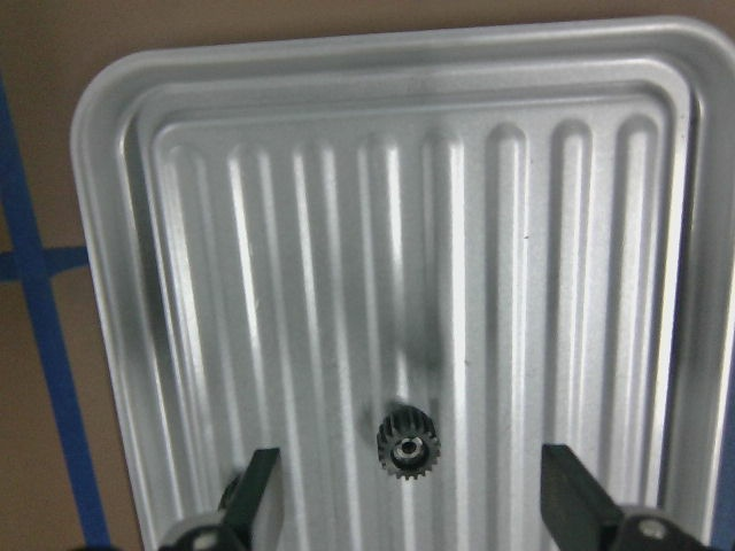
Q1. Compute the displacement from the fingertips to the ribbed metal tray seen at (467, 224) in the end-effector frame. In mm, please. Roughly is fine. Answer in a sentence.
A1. Along the gripper's own axes, the ribbed metal tray seen at (467, 224) is offset from the fingertips by 19 millimeters to the right, 74 millimeters up and 18 millimeters forward.

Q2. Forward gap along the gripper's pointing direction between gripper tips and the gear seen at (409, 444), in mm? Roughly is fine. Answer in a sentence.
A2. The fingertips would draw level with the gear seen at (409, 444) after a forward move of 24 millimeters.

